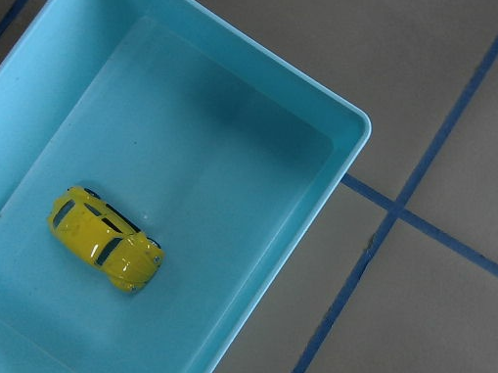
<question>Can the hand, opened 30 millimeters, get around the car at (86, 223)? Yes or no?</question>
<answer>no</answer>
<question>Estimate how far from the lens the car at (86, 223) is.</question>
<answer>37.5 centimeters</answer>
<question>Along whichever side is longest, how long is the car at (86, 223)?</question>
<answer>10.8 centimeters</answer>
